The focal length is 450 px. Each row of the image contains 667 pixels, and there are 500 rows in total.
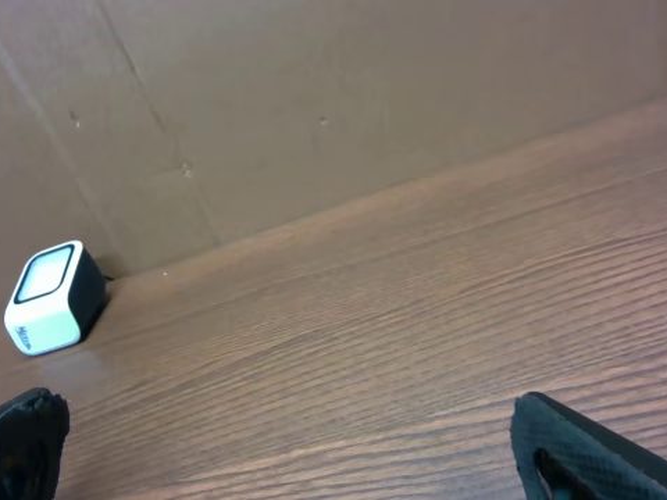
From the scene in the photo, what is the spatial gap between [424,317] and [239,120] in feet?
1.14

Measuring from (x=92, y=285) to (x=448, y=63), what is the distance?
0.53 m

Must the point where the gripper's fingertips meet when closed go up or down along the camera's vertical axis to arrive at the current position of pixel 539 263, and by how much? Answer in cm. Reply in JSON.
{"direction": "up", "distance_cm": 2.4}

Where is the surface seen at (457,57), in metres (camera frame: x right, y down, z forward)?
(0.147, -0.230, 0.547)

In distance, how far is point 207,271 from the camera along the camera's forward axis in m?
0.58

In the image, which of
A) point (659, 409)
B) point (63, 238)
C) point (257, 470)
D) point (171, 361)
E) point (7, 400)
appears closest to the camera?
point (659, 409)

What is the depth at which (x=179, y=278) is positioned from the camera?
58.6 cm

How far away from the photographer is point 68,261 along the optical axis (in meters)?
0.54

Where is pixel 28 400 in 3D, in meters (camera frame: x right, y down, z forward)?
(-0.057, 0.028, 0.079)

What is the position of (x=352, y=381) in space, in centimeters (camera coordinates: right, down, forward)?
(1.3, 9.8, 33.8)

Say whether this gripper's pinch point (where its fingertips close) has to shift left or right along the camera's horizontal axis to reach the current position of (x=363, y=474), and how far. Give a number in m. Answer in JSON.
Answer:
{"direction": "right", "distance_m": 0.025}

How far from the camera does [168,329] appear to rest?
1.583 feet

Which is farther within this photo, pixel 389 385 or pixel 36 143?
pixel 36 143

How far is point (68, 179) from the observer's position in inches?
22.85

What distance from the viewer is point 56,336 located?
50.9 centimetres

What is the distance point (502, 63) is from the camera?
0.55 m

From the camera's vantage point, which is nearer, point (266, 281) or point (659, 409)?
point (659, 409)

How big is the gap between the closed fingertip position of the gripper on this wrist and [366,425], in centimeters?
22.3

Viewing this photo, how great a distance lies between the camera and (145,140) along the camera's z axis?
22.22 inches

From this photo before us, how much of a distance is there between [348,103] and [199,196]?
23.3 centimetres

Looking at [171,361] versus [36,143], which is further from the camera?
[36,143]

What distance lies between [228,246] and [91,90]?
0.856ft

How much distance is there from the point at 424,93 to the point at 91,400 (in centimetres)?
50.5

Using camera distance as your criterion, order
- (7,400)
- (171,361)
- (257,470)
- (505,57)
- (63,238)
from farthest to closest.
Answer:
(63,238), (505,57), (7,400), (171,361), (257,470)

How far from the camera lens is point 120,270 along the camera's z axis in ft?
2.13

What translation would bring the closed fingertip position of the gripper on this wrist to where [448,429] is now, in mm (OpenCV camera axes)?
(77, 75, 185)

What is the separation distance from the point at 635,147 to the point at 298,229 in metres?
0.39
